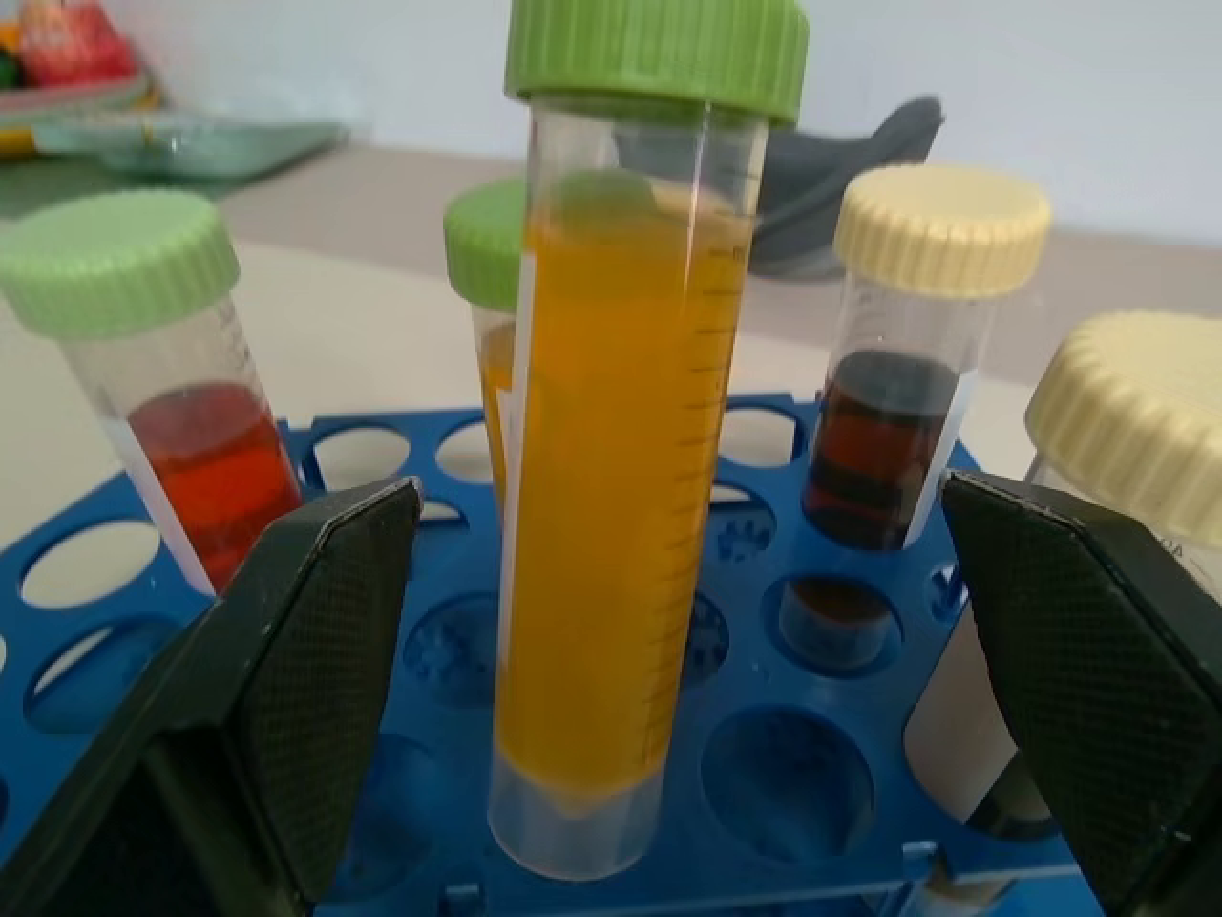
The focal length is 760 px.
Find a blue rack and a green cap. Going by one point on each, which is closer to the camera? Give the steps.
Blue rack: pixel (795, 807), depth ≈ 13.8 cm
Green cap: pixel (722, 52), depth ≈ 7.2 cm
Compare the depths: 7.2 < 13.8
Closer: green cap
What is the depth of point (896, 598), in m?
0.158
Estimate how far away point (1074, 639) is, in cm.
7.2
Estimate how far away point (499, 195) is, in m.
0.137
